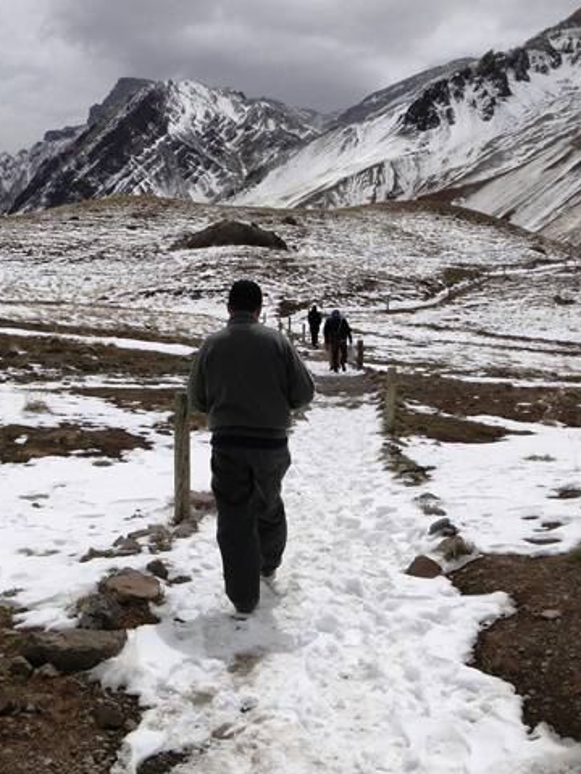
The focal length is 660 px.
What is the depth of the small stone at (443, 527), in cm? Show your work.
Endpoints: (429, 527), (459, 530)
True size ≈ 33.5 cm
Size in pixels = √((459 - 429)² + (530 - 527)²) = 30 px
Distance from the camera = focal length · true size / size in pixels = 660 · 33.5 / 30 = 737.0 cm
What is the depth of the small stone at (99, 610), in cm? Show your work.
Endpoints: (76, 612), (122, 612)
True size ≈ 36.8 cm
Size in pixels = 122 - 76 = 46 px
Distance from the camera = focal length · true size / size in pixels = 660 · 36.8 / 46 = 528.0 cm
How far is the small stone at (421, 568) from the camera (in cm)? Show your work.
Endpoints: (407, 567), (442, 573)
True size ≈ 34.3 cm
Size in pixels = √((442 - 407)² + (573 - 567)²) = 36 px
Distance from the camera = focal length · true size / size in pixels = 660 · 34.3 / 36 = 628.8 cm
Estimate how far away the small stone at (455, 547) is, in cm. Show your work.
Endpoints: (441, 556), (473, 544)
True size ≈ 33.6 cm
Size in pixels = √((473 - 441)² + (556 - 544)²) = 34 px
Distance from the camera = focal length · true size / size in pixels = 660 · 33.6 / 34 = 652.2 cm
